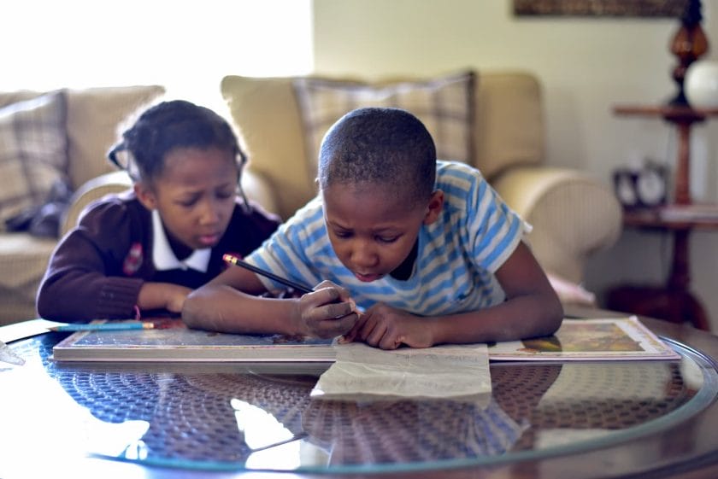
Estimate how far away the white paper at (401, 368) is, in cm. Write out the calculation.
Edges: (319, 376), (491, 376)
Real size ≈ 17.8 cm
Apparent size = 491 - 319 = 172 px
Focal length ≈ 900 px
Depth = focal length · real size / apparent size = 900 · 17.8 / 172 = 93.1 cm
